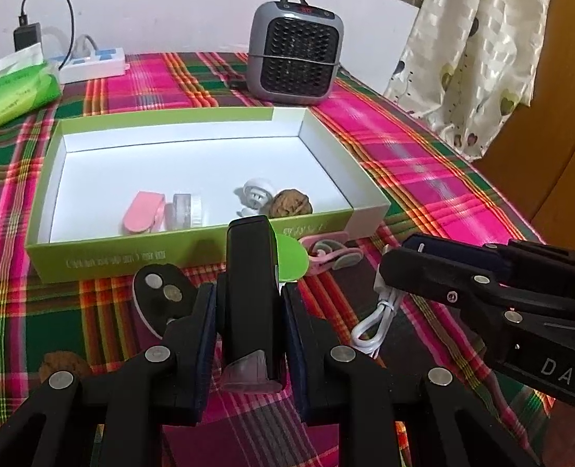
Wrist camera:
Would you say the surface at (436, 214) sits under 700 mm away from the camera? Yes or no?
Yes

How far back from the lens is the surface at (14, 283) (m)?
It's roughly 0.144 m from the lens.

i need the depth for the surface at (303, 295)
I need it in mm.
It's 200 mm away.

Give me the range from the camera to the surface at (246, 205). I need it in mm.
Estimated at 240 mm.

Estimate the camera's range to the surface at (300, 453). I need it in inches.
Roughly 5.2 in.

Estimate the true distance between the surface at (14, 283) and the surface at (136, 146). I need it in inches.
Close to 6.5 in.

